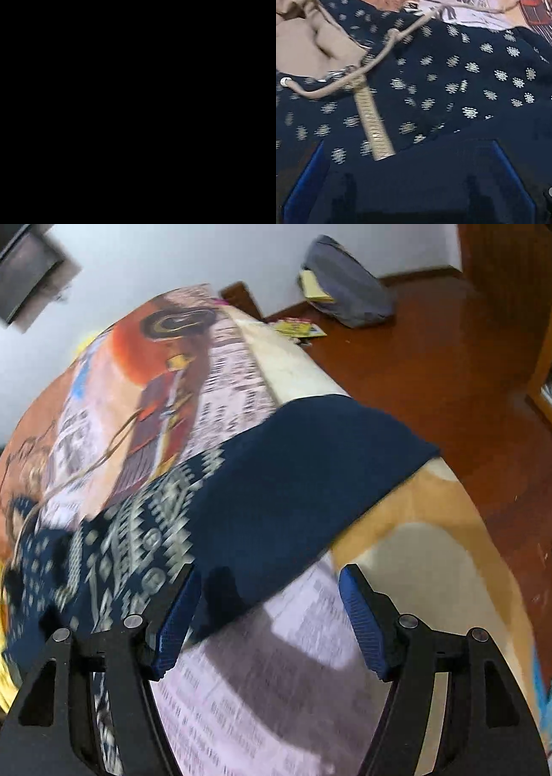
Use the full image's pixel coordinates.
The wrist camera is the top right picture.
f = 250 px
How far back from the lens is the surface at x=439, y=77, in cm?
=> 21.5 cm.
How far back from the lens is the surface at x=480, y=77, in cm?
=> 21.2 cm.
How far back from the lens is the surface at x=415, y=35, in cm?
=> 24.1 cm.
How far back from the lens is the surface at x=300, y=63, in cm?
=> 23.2 cm.
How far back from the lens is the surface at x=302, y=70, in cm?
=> 22.4 cm.
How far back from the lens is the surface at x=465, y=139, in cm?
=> 18.3 cm.
